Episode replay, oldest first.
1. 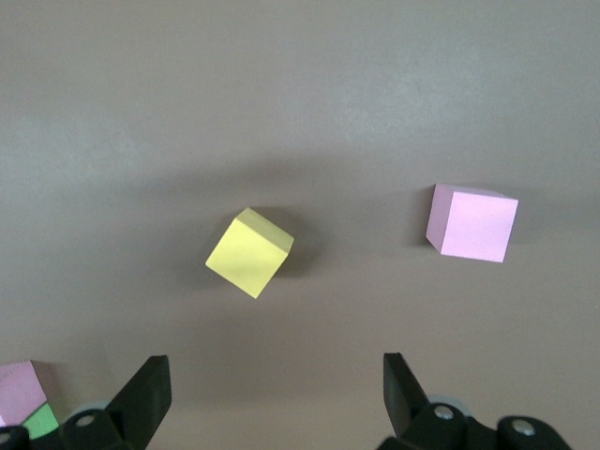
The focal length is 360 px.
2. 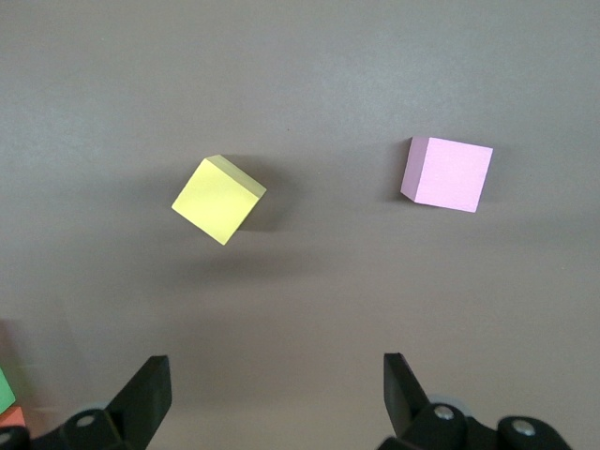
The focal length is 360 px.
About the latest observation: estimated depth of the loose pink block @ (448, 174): 329mm
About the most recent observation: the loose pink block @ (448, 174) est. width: 79mm
